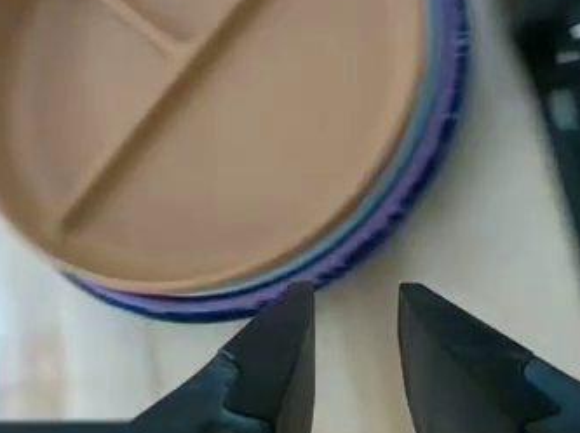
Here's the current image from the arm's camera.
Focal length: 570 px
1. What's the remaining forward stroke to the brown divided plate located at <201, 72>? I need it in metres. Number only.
0.129
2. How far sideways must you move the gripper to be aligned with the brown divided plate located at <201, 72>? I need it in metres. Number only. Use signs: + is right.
-0.052
